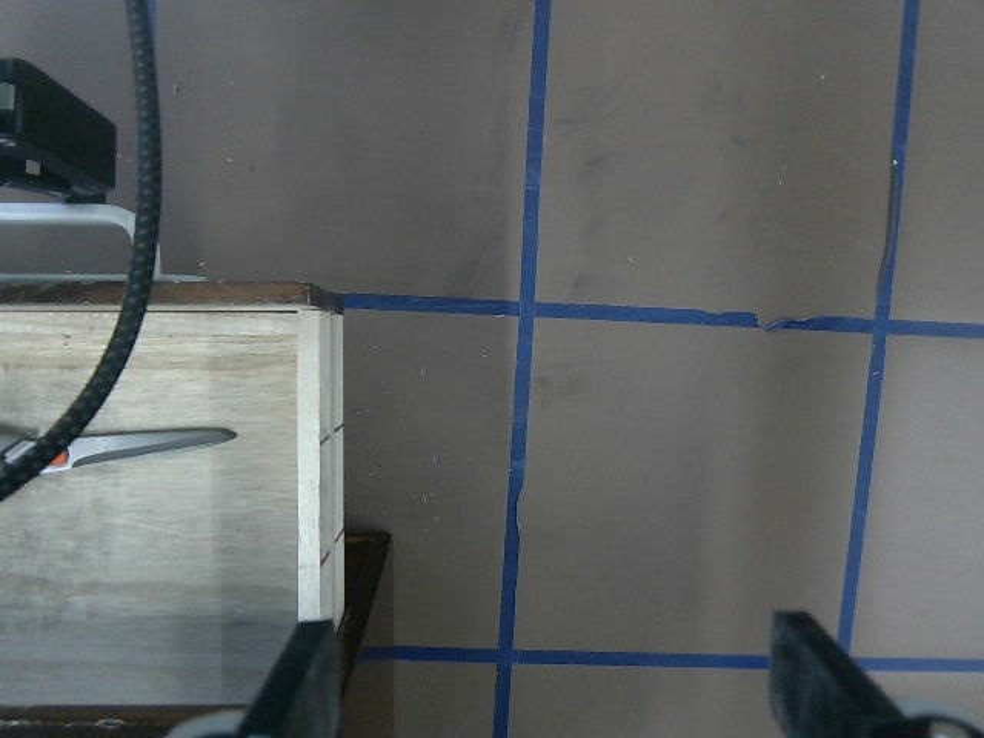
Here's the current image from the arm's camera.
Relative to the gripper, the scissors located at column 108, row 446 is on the left.
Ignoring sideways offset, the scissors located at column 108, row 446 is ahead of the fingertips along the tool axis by 18.2 cm.
